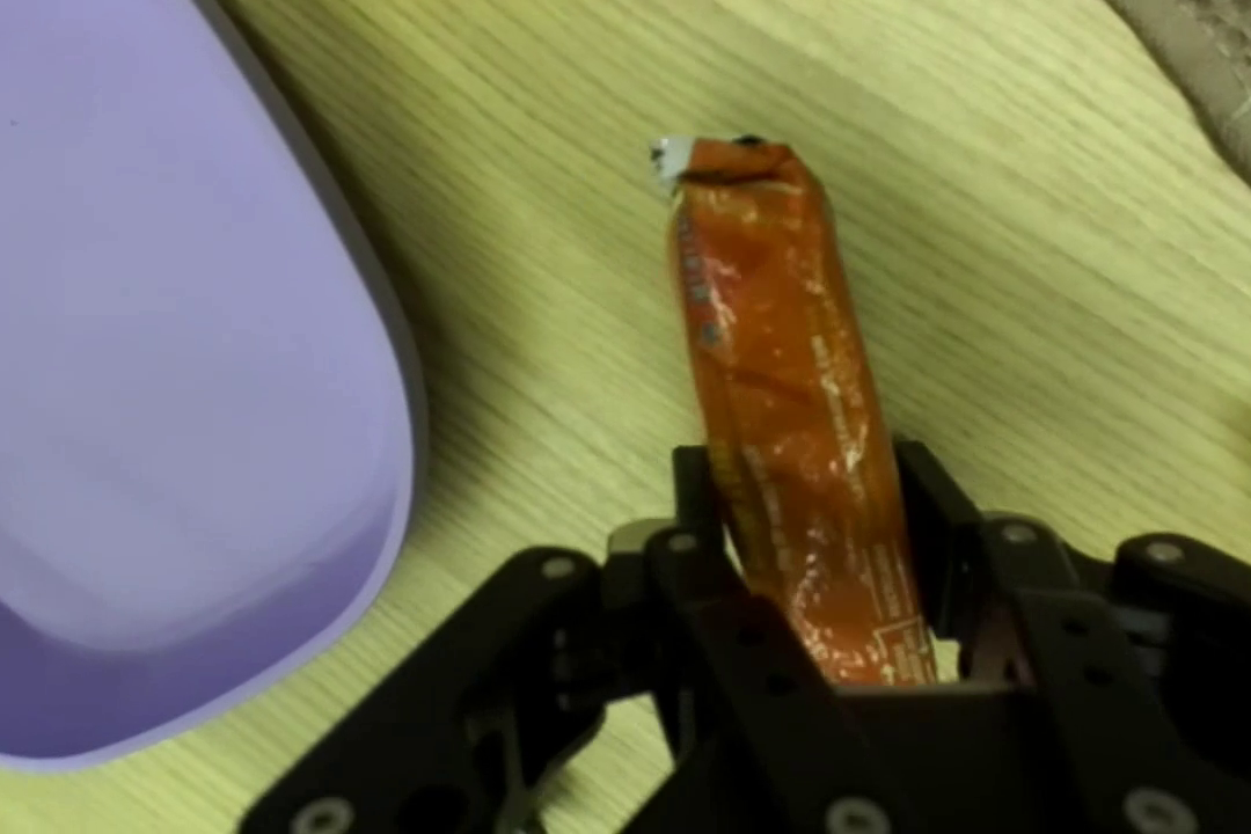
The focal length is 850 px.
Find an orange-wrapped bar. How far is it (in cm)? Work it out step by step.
Location: (767, 291)
Opposite edges: (704, 429), (876, 394)
Apparent size = √((876 - 704)² + (429 - 394)²) = 176 px
True size ≈ 2.9 cm
Depth = focal length · true size / apparent size = 850 · 2.9 / 176 = 14.0 cm
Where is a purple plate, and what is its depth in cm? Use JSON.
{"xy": [131, 291], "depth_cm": 19.8}
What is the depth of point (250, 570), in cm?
21.3
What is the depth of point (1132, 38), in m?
0.147
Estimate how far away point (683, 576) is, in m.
0.114
